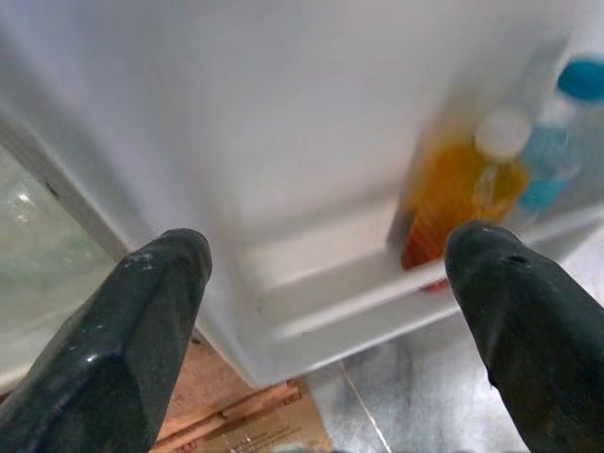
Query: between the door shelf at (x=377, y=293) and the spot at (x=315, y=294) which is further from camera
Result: the spot at (x=315, y=294)
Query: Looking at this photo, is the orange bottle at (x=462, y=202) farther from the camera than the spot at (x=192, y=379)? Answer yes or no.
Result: no
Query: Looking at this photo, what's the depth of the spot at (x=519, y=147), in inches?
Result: 9.6 inches
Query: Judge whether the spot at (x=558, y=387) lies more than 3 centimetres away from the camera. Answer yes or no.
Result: yes
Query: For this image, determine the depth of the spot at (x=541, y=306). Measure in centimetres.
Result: 6.4 centimetres
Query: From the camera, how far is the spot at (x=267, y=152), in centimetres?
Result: 24.1 centimetres
